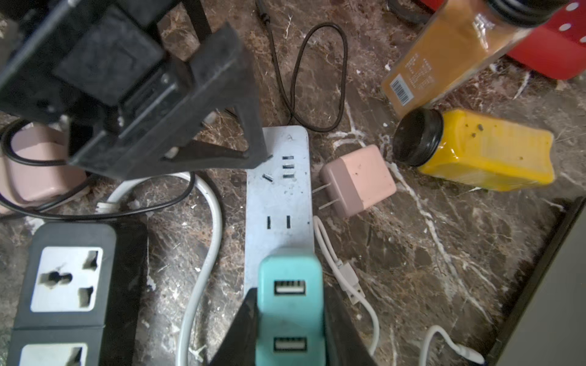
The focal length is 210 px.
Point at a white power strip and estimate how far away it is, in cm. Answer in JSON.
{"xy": [279, 190], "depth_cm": 13.7}
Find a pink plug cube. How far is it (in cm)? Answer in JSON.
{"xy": [358, 181], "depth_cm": 15.3}
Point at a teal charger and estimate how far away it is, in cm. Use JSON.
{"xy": [289, 304], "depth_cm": 7.7}
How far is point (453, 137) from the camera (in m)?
0.148
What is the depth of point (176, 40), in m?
0.185
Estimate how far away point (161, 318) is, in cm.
14.9
